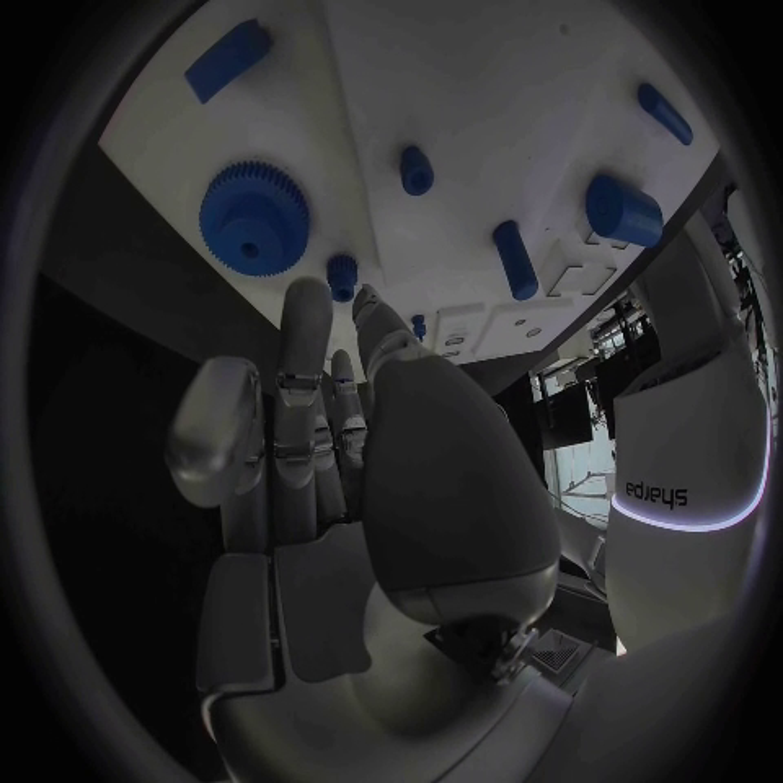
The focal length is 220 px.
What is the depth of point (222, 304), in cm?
15.4
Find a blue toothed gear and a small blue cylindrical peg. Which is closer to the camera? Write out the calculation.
Blue toothed gear: at (253, 219), depth ~ 8.0 cm
Small blue cylindrical peg: at (521, 276), depth ~ 10.4 cm
Depths: 8.0 < 10.4
Answer: blue toothed gear
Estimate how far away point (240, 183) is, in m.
0.070
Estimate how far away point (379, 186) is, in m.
0.087
